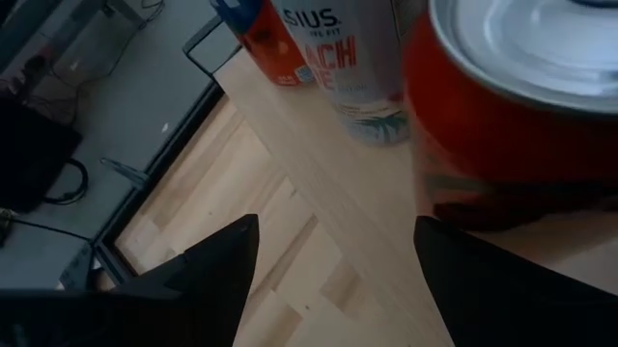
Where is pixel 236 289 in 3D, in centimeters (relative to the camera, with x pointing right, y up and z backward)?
(-2.0, -3.0, -8.4)

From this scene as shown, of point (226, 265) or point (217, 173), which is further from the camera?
point (217, 173)

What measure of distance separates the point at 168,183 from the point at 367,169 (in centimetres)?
36.0

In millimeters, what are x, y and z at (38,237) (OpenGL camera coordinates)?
(-1618, -365, -1833)

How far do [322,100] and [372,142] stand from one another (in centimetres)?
5.4

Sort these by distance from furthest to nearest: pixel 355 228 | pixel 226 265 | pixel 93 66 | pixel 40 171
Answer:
pixel 93 66 > pixel 40 171 > pixel 355 228 > pixel 226 265

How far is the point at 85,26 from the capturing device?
2484mm

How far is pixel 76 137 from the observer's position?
2.023m

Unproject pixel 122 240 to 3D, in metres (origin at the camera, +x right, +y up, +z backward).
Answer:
(-0.271, -0.092, -0.445)

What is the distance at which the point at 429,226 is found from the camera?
0.314ft

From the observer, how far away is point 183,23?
2068 mm

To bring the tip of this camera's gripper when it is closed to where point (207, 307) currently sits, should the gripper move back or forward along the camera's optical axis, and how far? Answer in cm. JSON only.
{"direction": "back", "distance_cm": 4.4}

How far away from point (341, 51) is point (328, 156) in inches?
3.49

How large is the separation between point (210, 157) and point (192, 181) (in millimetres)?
41

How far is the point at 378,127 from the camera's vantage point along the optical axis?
16.8 centimetres

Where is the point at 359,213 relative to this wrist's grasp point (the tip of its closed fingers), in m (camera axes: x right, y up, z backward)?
(0.018, -0.002, -0.069)

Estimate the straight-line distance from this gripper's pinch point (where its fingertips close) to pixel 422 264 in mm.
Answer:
29

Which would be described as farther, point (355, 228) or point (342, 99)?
point (355, 228)

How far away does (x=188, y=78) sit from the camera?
182.3cm

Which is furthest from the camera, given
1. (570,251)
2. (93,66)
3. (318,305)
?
(93,66)

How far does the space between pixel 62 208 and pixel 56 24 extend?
1.483 meters

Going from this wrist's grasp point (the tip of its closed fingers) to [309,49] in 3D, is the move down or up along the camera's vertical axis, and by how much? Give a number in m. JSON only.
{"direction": "up", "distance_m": 0.069}

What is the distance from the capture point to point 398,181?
0.176m

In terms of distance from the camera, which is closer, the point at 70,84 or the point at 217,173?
the point at 217,173

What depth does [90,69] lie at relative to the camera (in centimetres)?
229.3

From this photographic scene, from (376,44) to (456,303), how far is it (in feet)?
0.298

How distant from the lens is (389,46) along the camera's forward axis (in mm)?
119
